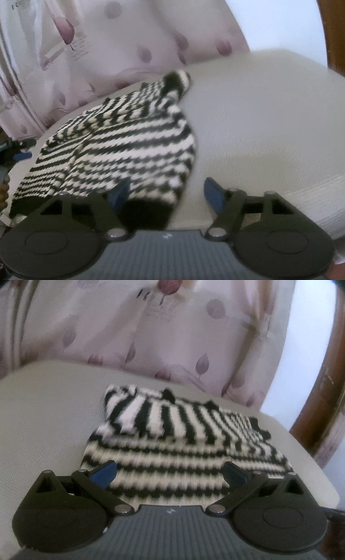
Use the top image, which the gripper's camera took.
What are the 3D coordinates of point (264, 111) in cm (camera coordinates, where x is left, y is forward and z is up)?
(-12.8, 21.2, 4.1)

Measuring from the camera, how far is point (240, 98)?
0.26 m

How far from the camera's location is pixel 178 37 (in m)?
0.54

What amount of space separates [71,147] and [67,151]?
16 millimetres

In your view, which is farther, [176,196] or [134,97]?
[134,97]

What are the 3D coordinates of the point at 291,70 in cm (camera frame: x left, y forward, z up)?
(-27.1, 29.7, 16.1)

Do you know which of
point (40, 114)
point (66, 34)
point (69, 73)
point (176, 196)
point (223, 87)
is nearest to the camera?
point (176, 196)

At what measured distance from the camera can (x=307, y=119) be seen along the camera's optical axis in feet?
0.54

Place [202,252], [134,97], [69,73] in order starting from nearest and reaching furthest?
[202,252] < [134,97] < [69,73]

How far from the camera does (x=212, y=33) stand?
1.699ft

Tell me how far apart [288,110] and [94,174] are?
0.954 feet

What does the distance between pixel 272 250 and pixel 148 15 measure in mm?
686

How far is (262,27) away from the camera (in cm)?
48.3

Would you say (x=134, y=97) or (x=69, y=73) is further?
(x=69, y=73)

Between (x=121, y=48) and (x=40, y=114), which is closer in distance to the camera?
(x=121, y=48)

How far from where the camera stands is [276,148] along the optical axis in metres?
0.16

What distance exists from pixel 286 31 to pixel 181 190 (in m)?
0.73

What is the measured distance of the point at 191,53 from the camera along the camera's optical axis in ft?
1.88

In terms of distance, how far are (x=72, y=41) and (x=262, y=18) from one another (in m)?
0.74

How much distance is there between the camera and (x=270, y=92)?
243 mm

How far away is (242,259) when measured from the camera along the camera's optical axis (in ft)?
0.13

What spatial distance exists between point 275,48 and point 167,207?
0.69 m

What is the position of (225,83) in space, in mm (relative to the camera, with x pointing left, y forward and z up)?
(-110, 330, 117)
